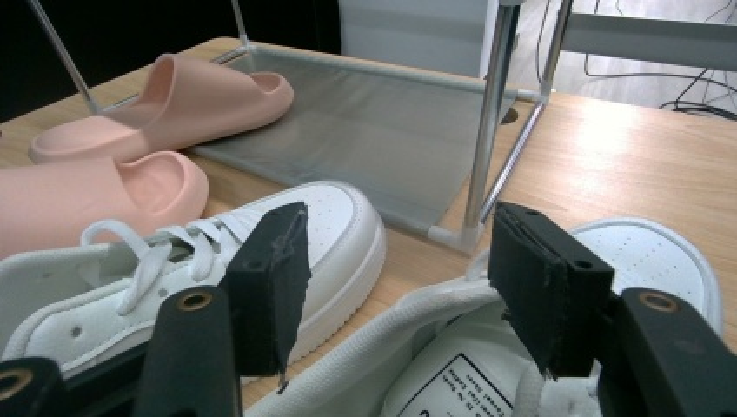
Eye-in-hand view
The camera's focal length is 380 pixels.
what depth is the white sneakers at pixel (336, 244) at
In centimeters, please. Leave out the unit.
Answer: 21.8
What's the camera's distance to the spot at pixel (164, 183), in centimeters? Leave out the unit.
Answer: 31.8
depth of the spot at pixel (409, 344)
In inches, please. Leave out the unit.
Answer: 6.5
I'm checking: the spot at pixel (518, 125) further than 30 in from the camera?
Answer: No.
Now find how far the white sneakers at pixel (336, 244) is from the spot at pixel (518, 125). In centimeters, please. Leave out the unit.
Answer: 27.7
